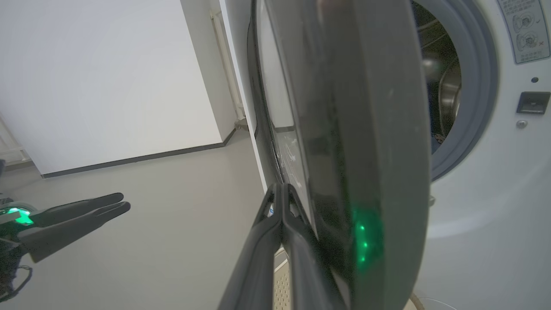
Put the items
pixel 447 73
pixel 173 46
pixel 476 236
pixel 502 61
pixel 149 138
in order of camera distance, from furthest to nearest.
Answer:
pixel 149 138 > pixel 173 46 > pixel 447 73 > pixel 476 236 > pixel 502 61

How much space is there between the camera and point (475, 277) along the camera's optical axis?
10.44 inches

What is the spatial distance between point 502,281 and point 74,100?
2.236 m

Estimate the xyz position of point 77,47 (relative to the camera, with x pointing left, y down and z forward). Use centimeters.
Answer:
(134.4, -72.6, 136.1)

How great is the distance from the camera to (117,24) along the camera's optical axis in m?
1.349

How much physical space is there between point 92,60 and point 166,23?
58.8 centimetres

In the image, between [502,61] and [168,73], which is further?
[168,73]

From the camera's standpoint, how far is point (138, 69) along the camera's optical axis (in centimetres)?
147.2

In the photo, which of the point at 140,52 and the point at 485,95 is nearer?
the point at 485,95

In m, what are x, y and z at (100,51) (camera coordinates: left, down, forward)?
(1.204, -0.713, 1.400)

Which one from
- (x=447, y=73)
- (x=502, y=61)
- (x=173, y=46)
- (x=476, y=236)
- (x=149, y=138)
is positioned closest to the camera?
(x=502, y=61)

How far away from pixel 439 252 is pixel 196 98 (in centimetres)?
152.2

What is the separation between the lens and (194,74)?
1.456 m

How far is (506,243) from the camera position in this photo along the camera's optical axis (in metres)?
0.225

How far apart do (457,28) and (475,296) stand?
1.114ft

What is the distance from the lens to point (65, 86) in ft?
4.771

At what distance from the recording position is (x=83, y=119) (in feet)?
5.097

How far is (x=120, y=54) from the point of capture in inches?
55.82

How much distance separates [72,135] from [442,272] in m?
2.242

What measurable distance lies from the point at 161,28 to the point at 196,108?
1.878 ft

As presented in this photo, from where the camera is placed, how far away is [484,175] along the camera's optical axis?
0.760 ft

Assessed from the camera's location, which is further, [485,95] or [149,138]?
[149,138]

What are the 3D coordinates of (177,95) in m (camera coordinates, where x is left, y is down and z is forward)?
(0.708, -0.426, 1.511)
